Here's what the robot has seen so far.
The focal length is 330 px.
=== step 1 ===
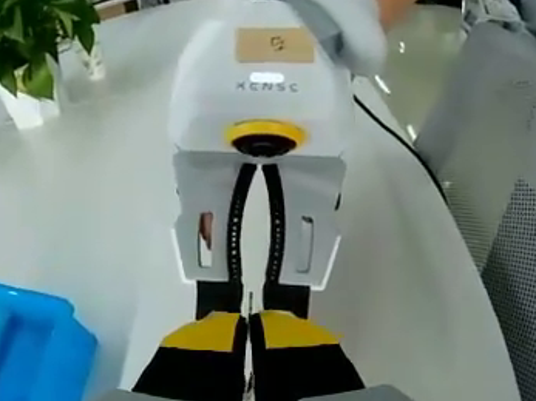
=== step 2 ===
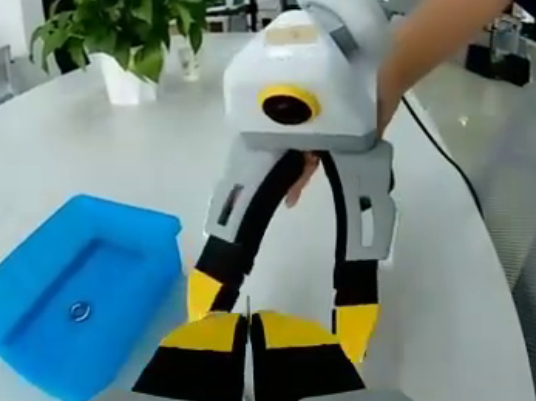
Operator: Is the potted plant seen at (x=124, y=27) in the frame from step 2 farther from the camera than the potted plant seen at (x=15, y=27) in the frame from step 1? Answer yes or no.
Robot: Yes.
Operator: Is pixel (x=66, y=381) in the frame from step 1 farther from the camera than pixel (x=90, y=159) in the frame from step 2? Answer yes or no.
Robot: No.
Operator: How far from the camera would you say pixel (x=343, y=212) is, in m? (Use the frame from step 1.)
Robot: 0.287 meters.
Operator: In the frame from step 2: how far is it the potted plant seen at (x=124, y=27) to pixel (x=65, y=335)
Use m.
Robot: 0.520 meters.
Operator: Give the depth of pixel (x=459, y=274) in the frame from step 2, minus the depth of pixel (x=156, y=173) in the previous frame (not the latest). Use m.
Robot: -0.102 meters.
